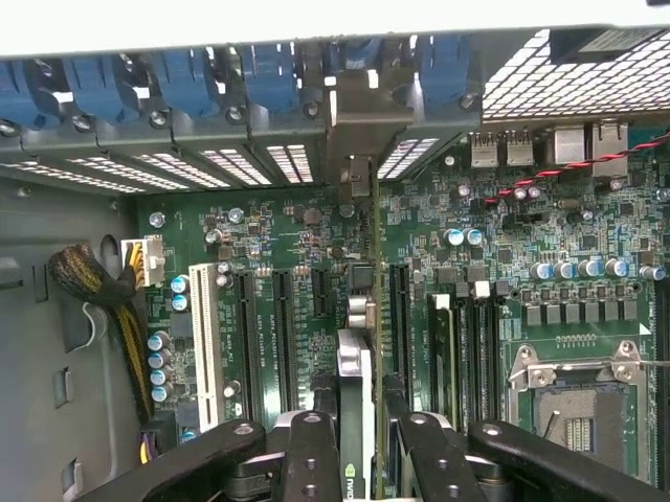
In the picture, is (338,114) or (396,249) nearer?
(338,114)

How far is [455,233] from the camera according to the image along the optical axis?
0.691ft

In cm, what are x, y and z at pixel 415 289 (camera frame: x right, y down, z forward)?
(4.3, 1.8, 21.9)

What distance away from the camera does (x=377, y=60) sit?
10.1 centimetres

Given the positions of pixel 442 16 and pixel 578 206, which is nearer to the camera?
pixel 442 16

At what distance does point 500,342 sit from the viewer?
0.725 feet

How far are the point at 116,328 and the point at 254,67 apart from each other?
16.1cm

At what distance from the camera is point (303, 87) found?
10.6 cm

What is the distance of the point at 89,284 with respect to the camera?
5.92 inches

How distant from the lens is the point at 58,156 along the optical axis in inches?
4.56

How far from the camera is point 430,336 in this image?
0.22 metres

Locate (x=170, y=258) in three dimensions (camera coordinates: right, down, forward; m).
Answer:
(-0.086, 0.001, 0.217)

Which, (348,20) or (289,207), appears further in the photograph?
(289,207)

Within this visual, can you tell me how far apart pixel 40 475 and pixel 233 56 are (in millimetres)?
159

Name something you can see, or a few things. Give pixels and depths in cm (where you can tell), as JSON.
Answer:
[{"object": "green motherboard", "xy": [586, 263], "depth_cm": 21.3}, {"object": "gpu", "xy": [353, 409]}]

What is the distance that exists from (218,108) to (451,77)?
57mm

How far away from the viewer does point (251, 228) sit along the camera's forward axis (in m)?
0.22

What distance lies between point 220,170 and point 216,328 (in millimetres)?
90
